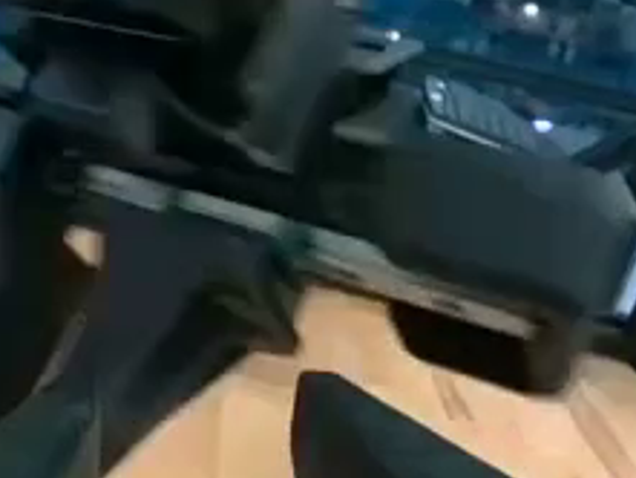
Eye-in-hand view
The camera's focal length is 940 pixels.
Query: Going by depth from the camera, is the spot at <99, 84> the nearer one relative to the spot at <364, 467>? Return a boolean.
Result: false
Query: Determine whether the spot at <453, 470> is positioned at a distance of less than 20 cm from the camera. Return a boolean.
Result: true
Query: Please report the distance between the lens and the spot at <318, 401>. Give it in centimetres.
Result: In camera coordinates, the spot at <318, 401> has a depth of 10 cm.
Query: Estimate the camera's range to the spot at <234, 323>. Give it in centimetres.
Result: In this image, the depth of the spot at <234, 323> is roughly 18 cm.
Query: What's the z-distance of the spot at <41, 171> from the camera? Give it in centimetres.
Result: Judging by eye, the spot at <41, 171> is 17 cm from the camera.
